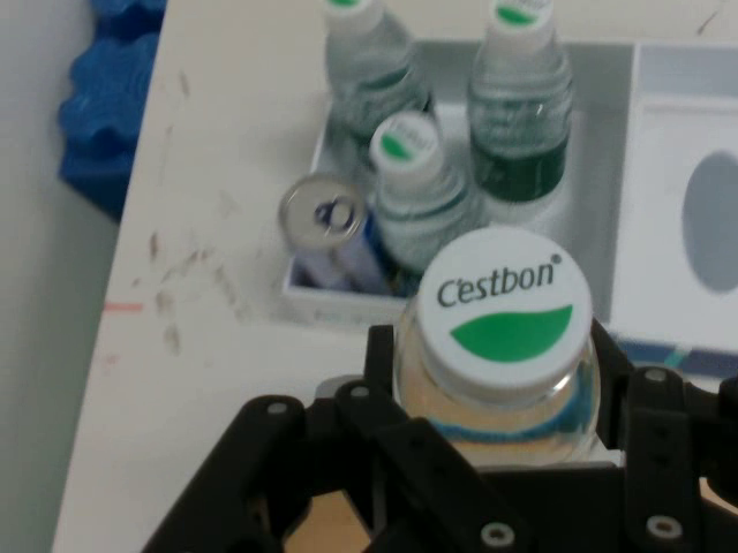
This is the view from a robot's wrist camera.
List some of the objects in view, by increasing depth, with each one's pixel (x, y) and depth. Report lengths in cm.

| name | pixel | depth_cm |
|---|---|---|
| metal beverage can | [328, 225] | 37.1 |
| white box | [646, 114] | 41.6 |
| blue plastic object | [100, 123] | 68.0 |

